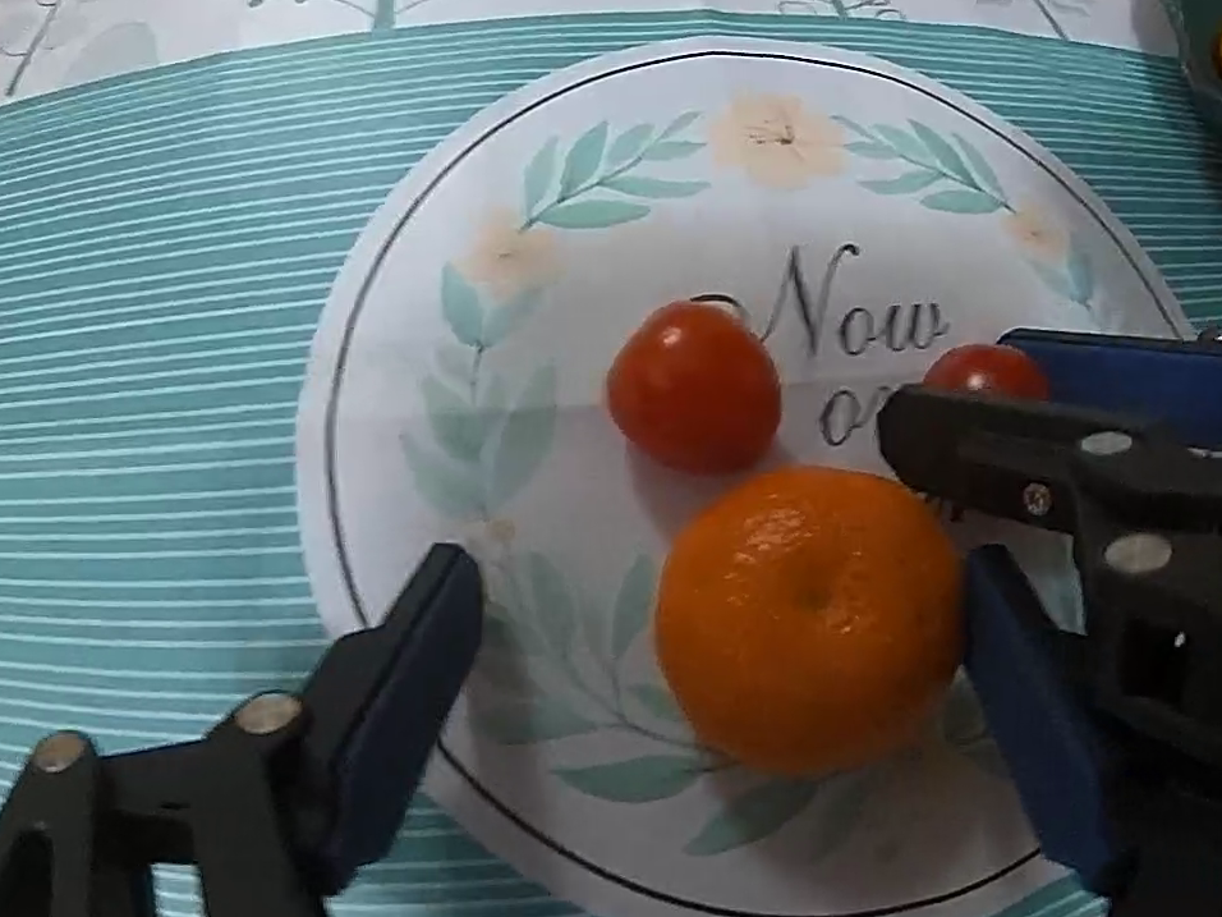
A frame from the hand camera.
Query: Is the red tomato at <694, 386> narrow enough to fit between gripper fingers that open to 2 inches?
Result: Yes.
Query: To get the red tomato at <694, 386> onto the orange mandarin, is the required image direction down or up?
Result: down
